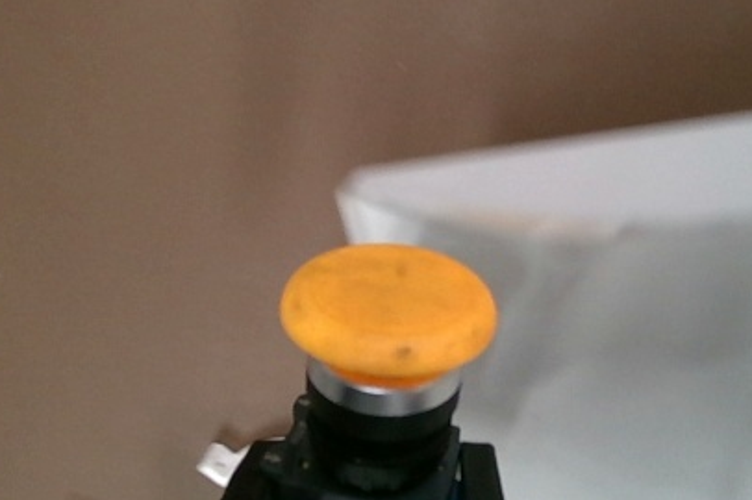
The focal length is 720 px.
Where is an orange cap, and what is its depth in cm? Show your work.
Location: (391, 313)
Edges: (280, 316), (495, 316)
Size in the image = 495 - 280 = 215 px
Actual size ≈ 3.7 cm
Depth = focal length * actual size / size in the image = 720 * 3.7 / 215 = 12.4 cm
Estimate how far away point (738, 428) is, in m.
0.198
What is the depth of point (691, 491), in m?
0.206
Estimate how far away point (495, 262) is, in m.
0.181
